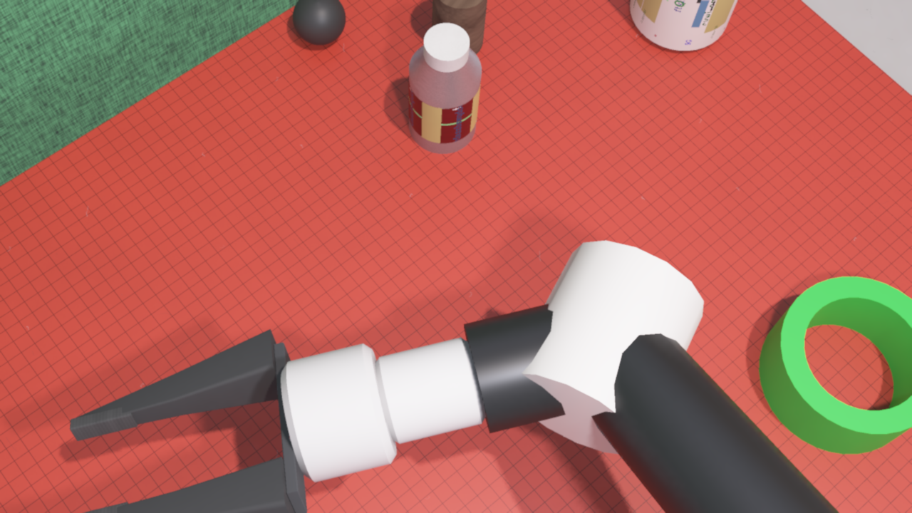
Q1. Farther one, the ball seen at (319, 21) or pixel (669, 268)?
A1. The ball seen at (319, 21)

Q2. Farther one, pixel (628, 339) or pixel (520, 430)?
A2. Pixel (520, 430)

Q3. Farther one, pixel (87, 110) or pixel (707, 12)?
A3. Pixel (87, 110)

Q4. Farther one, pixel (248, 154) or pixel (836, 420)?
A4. Pixel (248, 154)

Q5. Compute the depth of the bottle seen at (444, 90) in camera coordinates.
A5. About 72.7 cm

